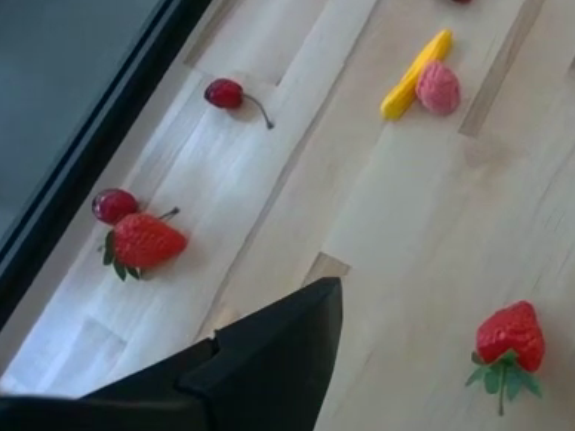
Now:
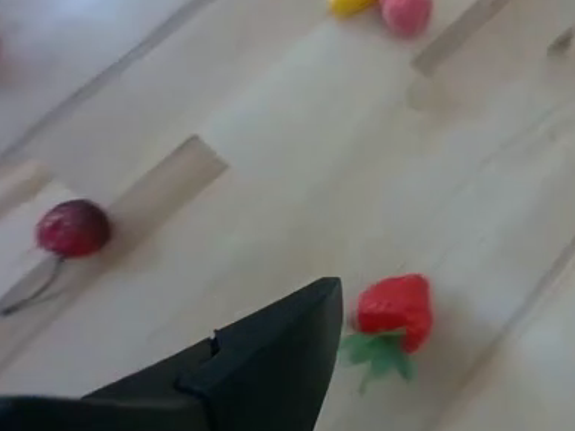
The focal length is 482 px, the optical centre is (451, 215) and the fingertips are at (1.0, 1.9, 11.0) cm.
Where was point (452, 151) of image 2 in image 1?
[516, 189]
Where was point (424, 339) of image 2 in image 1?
[542, 356]
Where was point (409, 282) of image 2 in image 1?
[513, 309]
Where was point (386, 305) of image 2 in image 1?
[496, 335]
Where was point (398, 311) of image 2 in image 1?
[506, 336]
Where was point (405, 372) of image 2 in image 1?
[535, 389]
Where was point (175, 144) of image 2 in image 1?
[310, 264]
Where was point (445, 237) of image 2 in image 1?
[535, 262]
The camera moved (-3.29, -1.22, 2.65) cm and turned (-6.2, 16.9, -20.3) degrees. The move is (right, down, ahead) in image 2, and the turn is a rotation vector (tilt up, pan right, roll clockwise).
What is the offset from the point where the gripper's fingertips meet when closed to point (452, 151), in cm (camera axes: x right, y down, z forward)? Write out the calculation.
Same point in image 1: (516, 189)
Lens distortion: small
Without the rotation = (516, 189) rotated by (6.2, -16.9, 20.3) degrees = (390, 136)
Shift in x = 390 - 452 = -62 px
Pixels from centre = 390 - 451 = -61 px
Depth = (focal length * move right - pixels from centre * move ahead) / shift = (482 * (-3.29) - (-61) * 2.65) / (-62) = (-1585.78 - (-161.65)) / (-62) = -1424.13 / (-62) = 23.0 cm
Right of the camera = (x - centre x) * depth / focal length = (452 - 451) * 23.0 / 482 = 0.0 cm
Down from the camera = (y - centre y) * depth / focal length = (151 - 215) * 23.0 / 482 = -3.1 cm
Offset = (right, down, depth) - fingertips = (0.0, -3.1, 23.0) - (1.0, 1.9, 11.0) = (-1.0, -5.0, 12.0) cm
If I closed now, would that point be between the fingertips? no
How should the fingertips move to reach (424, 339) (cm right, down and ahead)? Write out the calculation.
Same point in image 1: (542, 356)
Lens distortion: small
Without the rotation = (542, 356) rotated by (6.2, -16.9, 20.3) degrees = (357, 299)
Shift in x = 357 - 424 = -67 px
Pixels from centre = 357 - 451 = -94 px
Depth = (focal length * move right - pixels from centre * move ahead) / shift = (482 * (-3.29) - (-94) * 2.65) / (-67) = (-1585.78 - (-249.1)) / (-67) = -1336.68 / (-67) = 20.0 cm
Right of the camera = (x - centre x) * depth / focal length = (424 - 451) * 20.0 / 482 = -1.1 cm
Down from the camera = (y - centre y) * depth / focal length = (339 - 215) * 20.0 / 482 = 5.1 cm
Offset = (right, down, depth) - fingertips = (-1.1, 5.1, 20.0) - (1.0, 1.9, 11.0) = (-2.1, 3.2, 9.0) cm
If I closed now, would that point be between the fingertips? no
